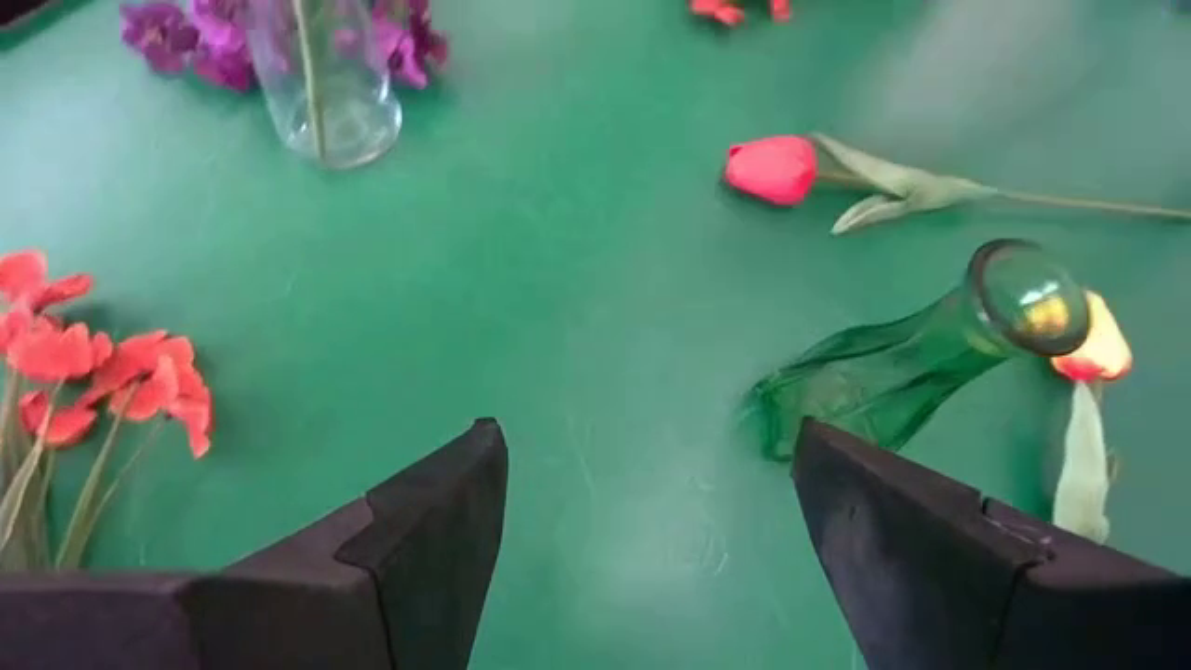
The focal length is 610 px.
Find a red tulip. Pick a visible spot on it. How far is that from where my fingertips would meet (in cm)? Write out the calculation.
Where the fingertips would meet: pixel (656, 446), depth ≈ 11.0 cm
Red tulip: pixel (771, 170), depth ≈ 30.7 cm
Ahead = object depth - fingertip depth = 30.7 - 11.0 = 19.7 cm
Right of the fingertips ≈ 7.7 cm
Down from the fingertips ≈ -10.6 cm
Distance = sqrt(ahead^2 + right^2 + down^2) = sqrt(19.7^2 + 7.7^2 + (-10.6)^2) = 23.7 cm
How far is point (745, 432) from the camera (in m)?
0.273
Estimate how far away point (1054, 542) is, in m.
0.063
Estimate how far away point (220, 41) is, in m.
0.278
